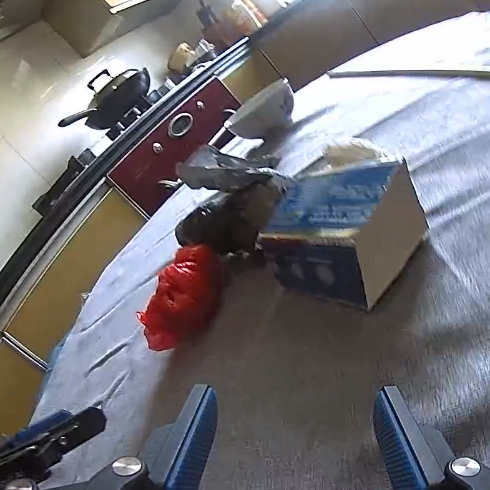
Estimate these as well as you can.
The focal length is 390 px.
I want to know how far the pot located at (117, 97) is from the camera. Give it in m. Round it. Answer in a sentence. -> The range from the camera to the pot located at (117, 97) is 1.08 m.
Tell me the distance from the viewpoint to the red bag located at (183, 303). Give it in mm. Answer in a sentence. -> In camera coordinates, the red bag located at (183, 303) has a depth of 259 mm.
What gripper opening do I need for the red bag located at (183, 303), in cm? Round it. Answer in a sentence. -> To grasp the red bag located at (183, 303), the gripper must open about 4 cm.
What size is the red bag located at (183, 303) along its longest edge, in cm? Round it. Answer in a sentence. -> Measured end to end, the red bag located at (183, 303) is approximately 9 cm.
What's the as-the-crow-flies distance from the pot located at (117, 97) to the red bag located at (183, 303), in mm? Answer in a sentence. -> The straight-line distance between the pot located at (117, 97) and the red bag located at (183, 303) is 1177 mm.
